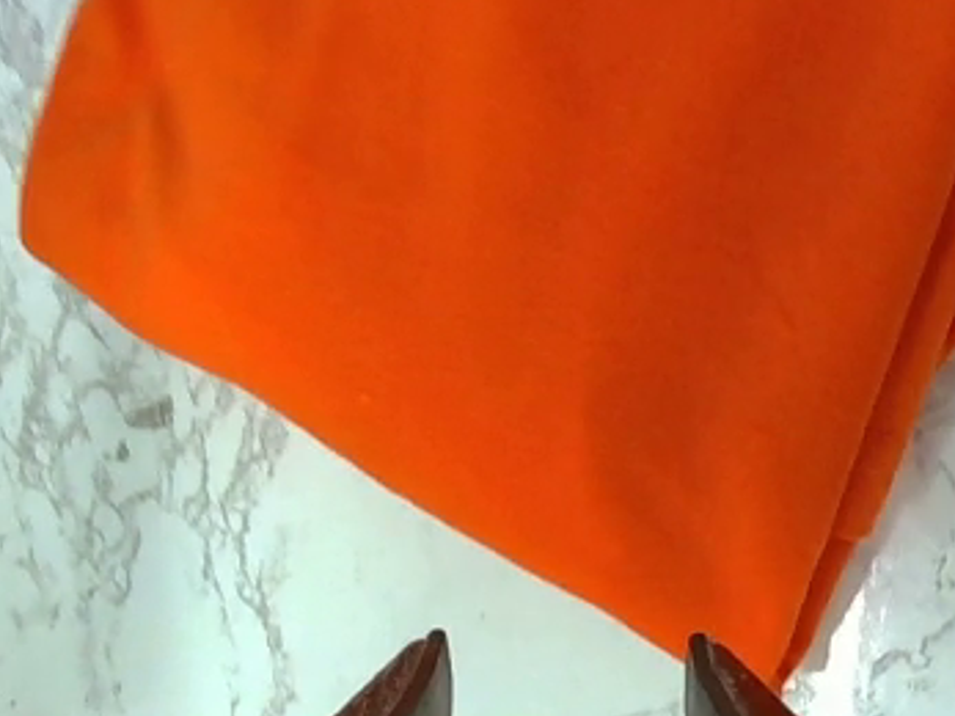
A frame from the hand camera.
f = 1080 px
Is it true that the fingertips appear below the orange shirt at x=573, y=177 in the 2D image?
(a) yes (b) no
a
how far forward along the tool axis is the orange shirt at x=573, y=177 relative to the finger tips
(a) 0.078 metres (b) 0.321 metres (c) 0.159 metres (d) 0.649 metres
a
